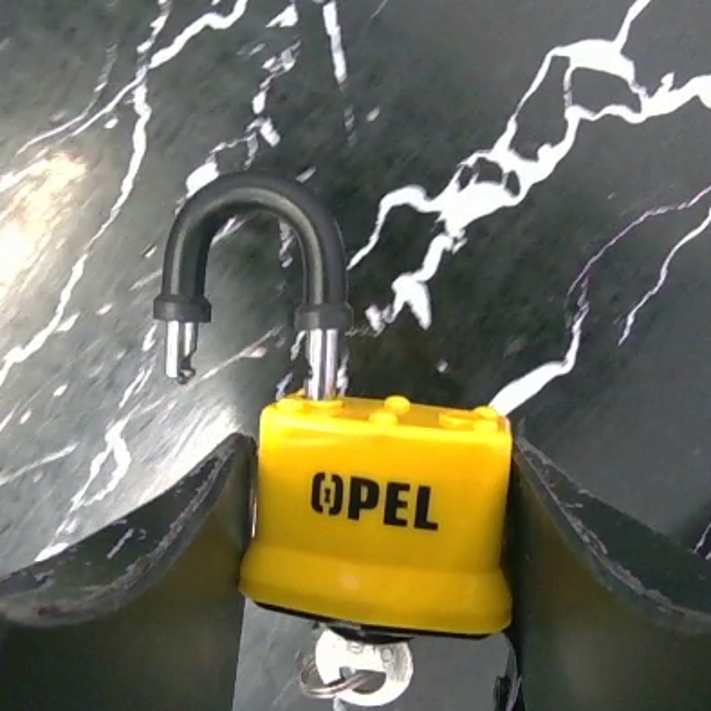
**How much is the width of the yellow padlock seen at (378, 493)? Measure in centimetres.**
4.2

